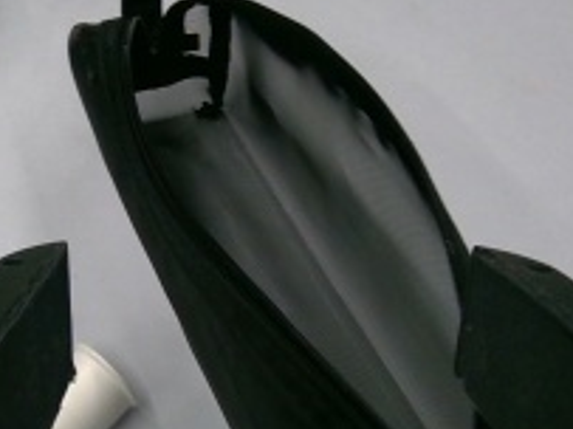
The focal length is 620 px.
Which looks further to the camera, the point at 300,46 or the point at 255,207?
the point at 255,207

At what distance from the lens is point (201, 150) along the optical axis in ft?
0.881

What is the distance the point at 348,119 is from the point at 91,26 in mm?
100

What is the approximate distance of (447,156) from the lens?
0.282 metres

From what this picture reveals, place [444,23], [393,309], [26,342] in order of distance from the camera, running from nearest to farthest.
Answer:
[26,342] < [393,309] < [444,23]

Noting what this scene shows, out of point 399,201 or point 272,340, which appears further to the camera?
point 399,201

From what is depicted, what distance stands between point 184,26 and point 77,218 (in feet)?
0.293

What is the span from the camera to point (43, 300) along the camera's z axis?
8.2 cm

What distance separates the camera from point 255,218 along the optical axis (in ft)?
0.814

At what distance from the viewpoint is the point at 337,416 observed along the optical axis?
12.7cm

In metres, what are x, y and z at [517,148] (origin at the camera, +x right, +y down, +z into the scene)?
(0.101, -0.029, 0.289)

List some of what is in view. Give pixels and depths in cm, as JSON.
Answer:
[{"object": "black pouch", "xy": [286, 323], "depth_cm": 13.3}]

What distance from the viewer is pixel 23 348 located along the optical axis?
7.5cm

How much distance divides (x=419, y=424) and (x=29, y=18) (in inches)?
10.98

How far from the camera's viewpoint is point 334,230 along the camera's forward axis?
232mm

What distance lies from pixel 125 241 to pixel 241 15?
0.314 ft

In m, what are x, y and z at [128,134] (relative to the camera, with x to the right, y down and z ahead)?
(-0.044, -0.022, 0.165)

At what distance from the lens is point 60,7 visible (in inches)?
13.01
